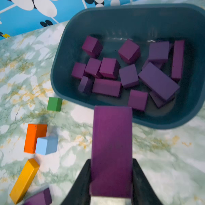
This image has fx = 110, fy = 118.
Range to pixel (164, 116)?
Close to 18.6 cm.
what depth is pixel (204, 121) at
Its depth is about 17.4 cm.
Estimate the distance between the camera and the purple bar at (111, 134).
8.4 cm or so.
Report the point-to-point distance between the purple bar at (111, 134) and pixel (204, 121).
I get 17.8 cm.
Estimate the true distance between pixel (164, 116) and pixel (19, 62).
They're about 43.0 cm apart.
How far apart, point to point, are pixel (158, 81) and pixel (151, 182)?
Approximately 15.4 cm.
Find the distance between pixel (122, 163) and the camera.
It's about 7.9 cm away.
